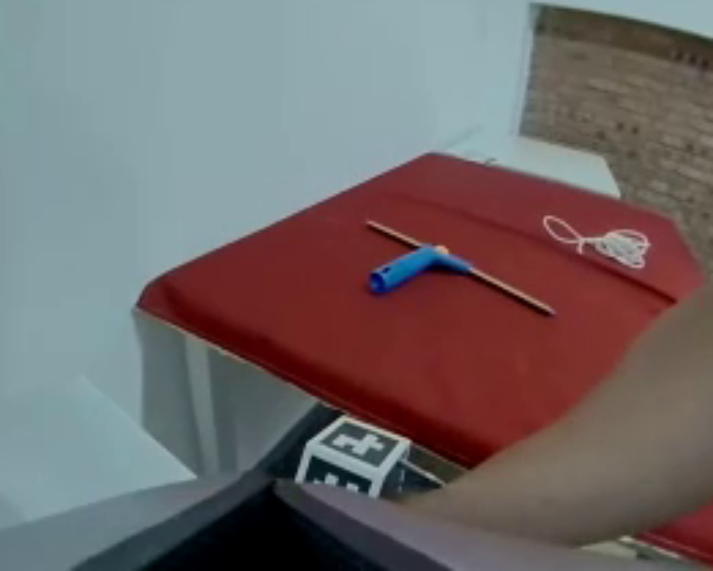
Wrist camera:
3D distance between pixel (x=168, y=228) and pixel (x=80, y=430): 37.2 centimetres
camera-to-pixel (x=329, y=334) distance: 51.1 centimetres
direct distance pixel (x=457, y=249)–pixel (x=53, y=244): 64.1 centimetres
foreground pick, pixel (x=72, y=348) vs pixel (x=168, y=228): Pixel (x=72, y=348)
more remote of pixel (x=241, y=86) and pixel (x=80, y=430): Pixel (x=241, y=86)
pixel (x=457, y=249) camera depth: 75.8 centimetres
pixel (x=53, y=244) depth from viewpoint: 38.7 centimetres
